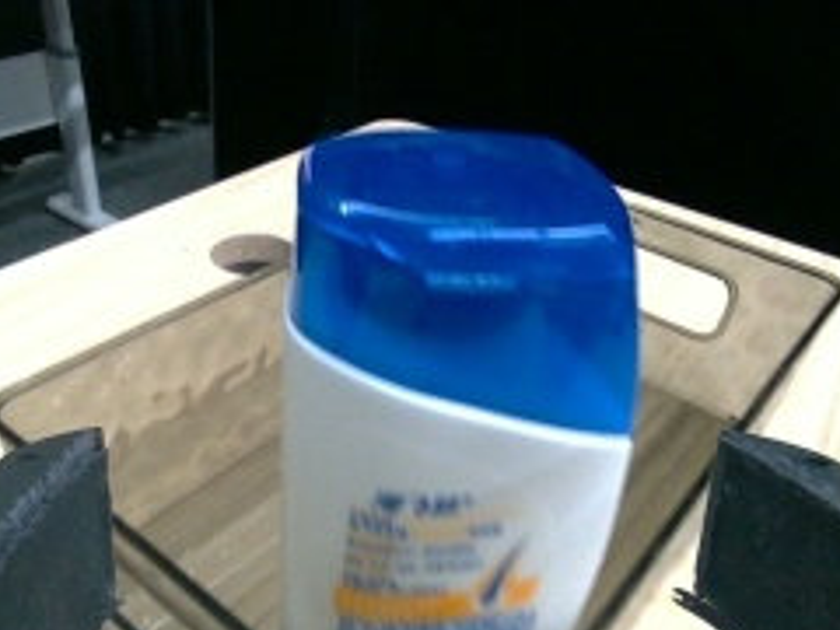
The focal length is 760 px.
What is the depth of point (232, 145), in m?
1.578
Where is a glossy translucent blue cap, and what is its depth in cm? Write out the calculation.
Position in the image: (467, 288)
Edge pixels: (297, 267), (636, 288)
Size in the image = √((636 − 297)² + (288 − 267)²) = 340 px
Actual size ≈ 4.3 cm
Distance from the camera = focal length × actual size / size in the image = 760 × 4.3 / 340 = 9.6 cm
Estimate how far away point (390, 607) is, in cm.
12.6
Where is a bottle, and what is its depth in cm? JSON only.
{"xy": [460, 351], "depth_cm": 9.6}
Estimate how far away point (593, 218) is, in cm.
9.4
